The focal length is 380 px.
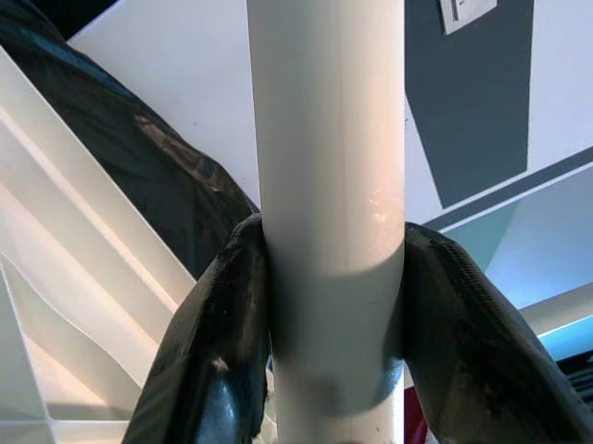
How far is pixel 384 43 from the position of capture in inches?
2.69

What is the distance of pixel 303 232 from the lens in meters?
0.07

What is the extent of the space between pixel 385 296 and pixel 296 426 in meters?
0.04

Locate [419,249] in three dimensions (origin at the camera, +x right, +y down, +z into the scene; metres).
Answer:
(0.024, 0.006, 0.076)

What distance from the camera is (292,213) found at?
0.240 ft

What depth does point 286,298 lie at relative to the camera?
0.08 m

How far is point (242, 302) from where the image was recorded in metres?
0.07

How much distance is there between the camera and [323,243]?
2.83 inches

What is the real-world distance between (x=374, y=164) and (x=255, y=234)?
1.20 inches

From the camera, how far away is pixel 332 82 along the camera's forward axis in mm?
68

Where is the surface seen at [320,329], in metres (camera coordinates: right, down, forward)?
(0.004, 0.022, 0.076)

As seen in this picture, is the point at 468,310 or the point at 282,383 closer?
the point at 468,310

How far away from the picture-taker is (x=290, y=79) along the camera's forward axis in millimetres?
70

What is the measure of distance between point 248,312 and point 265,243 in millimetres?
20

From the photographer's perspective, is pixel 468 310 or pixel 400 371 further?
pixel 400 371

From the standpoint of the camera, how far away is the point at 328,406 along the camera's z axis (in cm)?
7.9

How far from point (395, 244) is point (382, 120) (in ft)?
0.08

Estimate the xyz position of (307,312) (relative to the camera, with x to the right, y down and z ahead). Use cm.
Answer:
(0.1, 1.9, 7.6)

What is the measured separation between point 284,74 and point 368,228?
33mm
